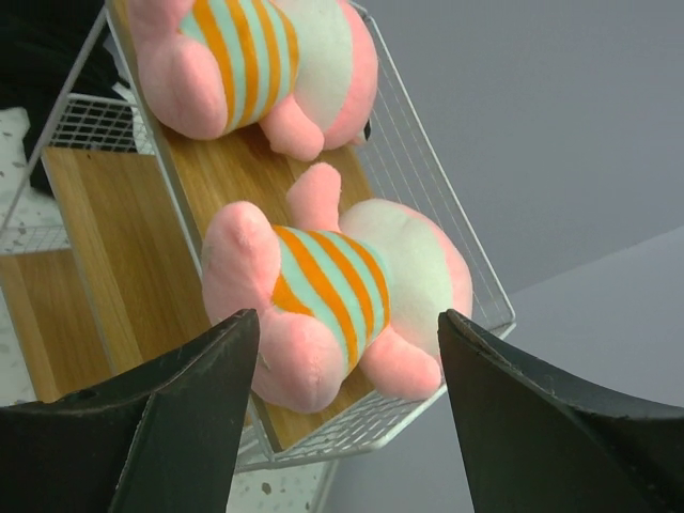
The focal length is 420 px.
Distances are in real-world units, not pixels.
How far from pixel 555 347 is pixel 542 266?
155 mm

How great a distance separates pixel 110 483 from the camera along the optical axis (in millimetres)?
61

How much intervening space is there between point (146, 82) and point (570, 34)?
1.818 feet

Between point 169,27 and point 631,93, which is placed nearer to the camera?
point 169,27

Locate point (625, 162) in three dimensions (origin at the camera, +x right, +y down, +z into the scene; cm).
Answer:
(41.0, -14.9, 61.9)

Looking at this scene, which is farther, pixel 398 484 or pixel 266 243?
pixel 398 484

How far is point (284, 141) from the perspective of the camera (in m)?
0.264

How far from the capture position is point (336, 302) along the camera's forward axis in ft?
0.605

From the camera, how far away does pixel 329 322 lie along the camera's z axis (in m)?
0.179

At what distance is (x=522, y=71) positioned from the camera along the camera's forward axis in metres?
0.590

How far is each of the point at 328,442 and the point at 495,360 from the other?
0.143 meters

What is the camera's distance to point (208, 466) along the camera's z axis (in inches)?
3.78

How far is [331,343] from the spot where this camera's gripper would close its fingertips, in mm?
28

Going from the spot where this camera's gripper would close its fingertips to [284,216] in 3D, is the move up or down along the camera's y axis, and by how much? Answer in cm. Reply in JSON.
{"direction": "up", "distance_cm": 5.0}

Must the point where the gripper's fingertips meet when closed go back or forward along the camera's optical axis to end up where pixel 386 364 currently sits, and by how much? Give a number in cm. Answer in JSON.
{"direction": "forward", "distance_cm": 5.9}

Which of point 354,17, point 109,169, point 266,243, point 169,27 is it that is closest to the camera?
point 266,243

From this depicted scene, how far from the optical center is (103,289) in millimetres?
344

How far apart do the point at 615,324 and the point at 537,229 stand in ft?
0.637

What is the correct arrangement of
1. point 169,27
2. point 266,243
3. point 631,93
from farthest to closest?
point 631,93
point 169,27
point 266,243

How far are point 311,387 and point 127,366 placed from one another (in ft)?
0.778

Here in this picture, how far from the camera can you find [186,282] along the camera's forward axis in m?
0.401

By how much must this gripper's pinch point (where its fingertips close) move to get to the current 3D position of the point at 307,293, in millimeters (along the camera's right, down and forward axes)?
(-17, -5, 29)

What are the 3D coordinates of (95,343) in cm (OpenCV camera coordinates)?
(-33.0, 10.5, 53.9)

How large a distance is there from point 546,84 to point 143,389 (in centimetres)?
66.4

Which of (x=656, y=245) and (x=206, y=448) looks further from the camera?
(x=656, y=245)

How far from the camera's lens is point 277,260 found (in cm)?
17.4

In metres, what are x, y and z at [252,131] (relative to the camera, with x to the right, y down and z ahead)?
(-0.069, -0.093, 0.298)
